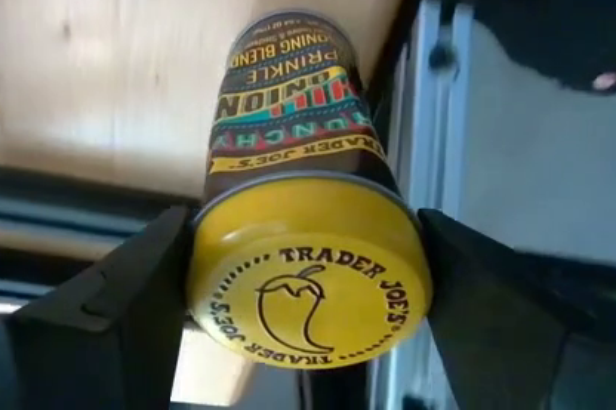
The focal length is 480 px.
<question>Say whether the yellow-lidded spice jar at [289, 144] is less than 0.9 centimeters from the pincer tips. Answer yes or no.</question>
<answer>No</answer>
